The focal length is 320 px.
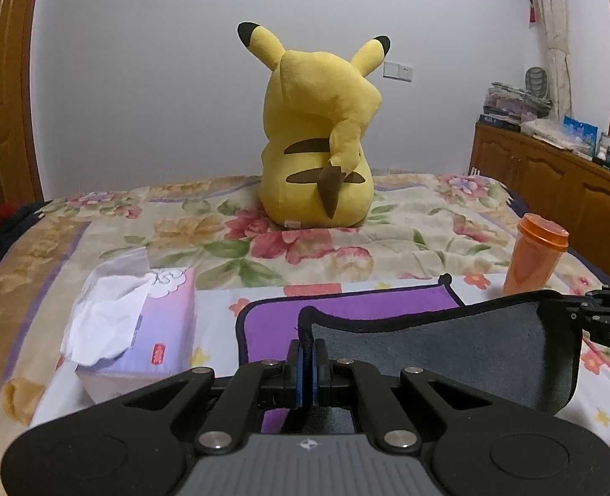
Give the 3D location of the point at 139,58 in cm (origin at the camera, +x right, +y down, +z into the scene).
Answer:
(-78.7, -92.0, 114.4)

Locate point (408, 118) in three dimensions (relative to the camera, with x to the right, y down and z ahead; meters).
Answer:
(0.569, -0.732, 1.582)

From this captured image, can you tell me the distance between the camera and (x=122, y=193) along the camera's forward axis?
735 millimetres

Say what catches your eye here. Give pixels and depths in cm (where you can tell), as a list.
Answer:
- yellow Pikachu plush (320, 143): 56.0 cm
- tissue box (139, 333): 22.6 cm
- wooden cabinet (560, 185): 108.9 cm
- grey underside (446, 345)

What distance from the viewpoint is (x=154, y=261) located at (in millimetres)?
486

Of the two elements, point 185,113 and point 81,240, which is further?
point 185,113

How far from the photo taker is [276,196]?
0.587 metres

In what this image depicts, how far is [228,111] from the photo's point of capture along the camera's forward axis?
1.382 metres

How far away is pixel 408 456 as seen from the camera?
5.0 centimetres

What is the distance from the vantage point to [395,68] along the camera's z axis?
1.429 metres

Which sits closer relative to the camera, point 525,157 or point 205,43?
point 205,43

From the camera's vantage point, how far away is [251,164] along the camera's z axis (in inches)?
59.99

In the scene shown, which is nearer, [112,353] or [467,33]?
[112,353]

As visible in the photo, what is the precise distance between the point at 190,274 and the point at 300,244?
10.00 inches

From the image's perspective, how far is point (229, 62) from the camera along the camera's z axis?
1269mm

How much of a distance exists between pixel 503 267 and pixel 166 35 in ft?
5.212

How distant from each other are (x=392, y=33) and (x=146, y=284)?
1.684 metres

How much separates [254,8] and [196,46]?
32.7 cm
